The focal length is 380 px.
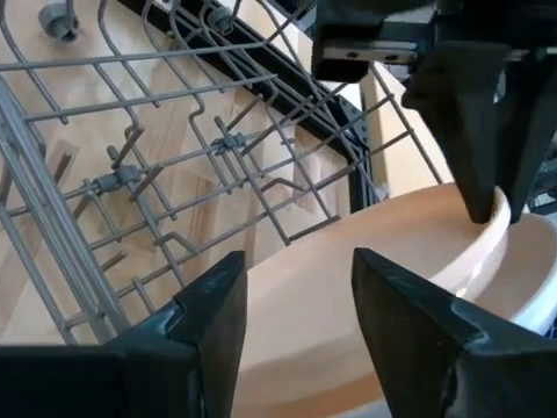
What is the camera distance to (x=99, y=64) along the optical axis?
0.29 metres

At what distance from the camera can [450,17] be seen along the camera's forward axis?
0.567 ft

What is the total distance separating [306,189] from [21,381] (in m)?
0.39

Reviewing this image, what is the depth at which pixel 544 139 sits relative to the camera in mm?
170

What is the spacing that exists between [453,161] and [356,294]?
0.11 meters

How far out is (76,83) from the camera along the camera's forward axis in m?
0.28

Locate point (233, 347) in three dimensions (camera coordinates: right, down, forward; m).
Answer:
(-0.010, 0.032, 0.086)

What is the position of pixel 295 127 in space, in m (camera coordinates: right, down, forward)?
(0.019, -0.098, 0.451)

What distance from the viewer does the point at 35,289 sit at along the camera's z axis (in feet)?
0.68

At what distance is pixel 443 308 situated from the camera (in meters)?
0.07

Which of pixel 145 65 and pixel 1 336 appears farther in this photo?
pixel 145 65

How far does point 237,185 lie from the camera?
1.138ft

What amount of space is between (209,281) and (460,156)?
0.472 feet

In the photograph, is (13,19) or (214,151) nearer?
(13,19)

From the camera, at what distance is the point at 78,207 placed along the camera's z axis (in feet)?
0.79

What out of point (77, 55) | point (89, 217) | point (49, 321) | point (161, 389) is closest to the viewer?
point (161, 389)

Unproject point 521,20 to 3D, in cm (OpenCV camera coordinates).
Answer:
(10.9, -8.5, 17.3)

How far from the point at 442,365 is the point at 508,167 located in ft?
0.47

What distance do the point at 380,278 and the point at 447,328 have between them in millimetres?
23

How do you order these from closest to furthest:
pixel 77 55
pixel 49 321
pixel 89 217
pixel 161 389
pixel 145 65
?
pixel 161 389 < pixel 49 321 < pixel 89 217 < pixel 77 55 < pixel 145 65

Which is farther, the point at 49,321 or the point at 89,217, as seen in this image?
the point at 89,217

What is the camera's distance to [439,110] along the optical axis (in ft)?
0.62

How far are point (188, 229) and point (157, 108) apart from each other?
0.362ft
